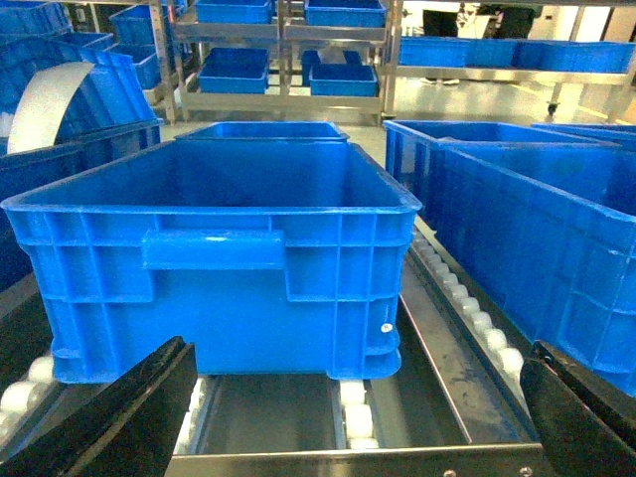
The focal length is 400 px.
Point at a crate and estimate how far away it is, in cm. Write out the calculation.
Location: (214, 268)
Edge pixels: (33, 263), (402, 257)
Apparent span = sqrt((402 - 33)^2 + (263 - 257)^2) = 369 px
Actual span ≈ 29.5 cm
Distance from the camera = focal length * actual span / apparent span = 400 * 29.5 / 369 = 32.0 cm
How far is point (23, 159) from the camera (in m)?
0.531
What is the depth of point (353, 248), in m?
0.316
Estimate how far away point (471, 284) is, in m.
0.609
